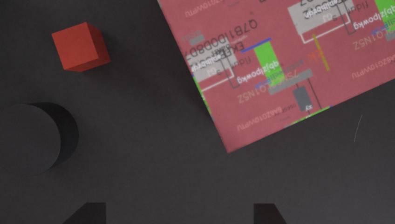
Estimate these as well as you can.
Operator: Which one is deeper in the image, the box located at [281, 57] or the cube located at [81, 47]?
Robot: cube
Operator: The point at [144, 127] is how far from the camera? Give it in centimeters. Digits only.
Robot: 19.7
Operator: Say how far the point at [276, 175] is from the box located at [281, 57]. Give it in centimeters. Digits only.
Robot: 11.1
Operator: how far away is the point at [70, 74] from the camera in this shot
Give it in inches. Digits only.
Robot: 7.7
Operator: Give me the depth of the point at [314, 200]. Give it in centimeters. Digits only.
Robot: 19.9
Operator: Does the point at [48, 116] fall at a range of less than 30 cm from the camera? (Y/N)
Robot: Y
